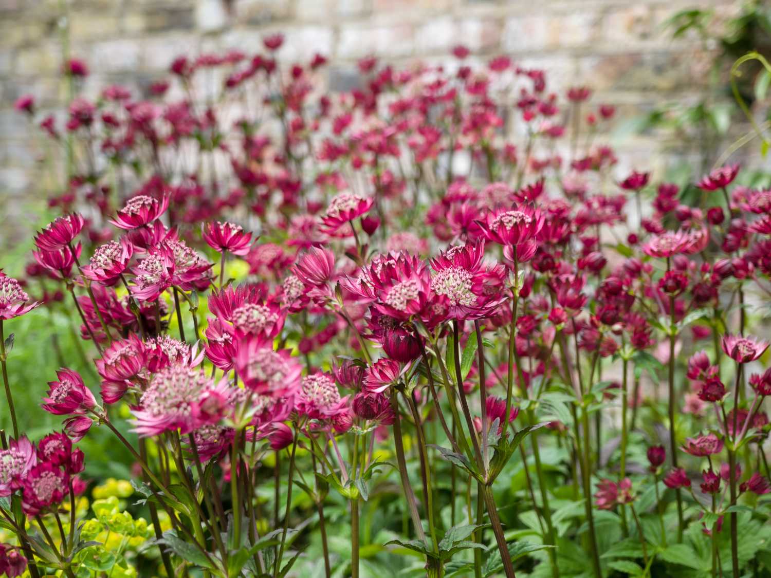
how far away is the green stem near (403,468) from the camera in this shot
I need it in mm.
Approximately 441 millimeters.

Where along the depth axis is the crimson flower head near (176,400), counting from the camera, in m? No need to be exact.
About 0.37 meters.

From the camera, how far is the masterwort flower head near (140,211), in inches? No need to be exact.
Estimated at 18 inches.

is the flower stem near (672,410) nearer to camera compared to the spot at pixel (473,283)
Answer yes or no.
no

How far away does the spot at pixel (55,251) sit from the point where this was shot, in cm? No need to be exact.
The spot at pixel (55,251) sits about 47 centimeters away.

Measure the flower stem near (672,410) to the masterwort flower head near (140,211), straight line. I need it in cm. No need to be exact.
Somewhere around 30 centimeters.

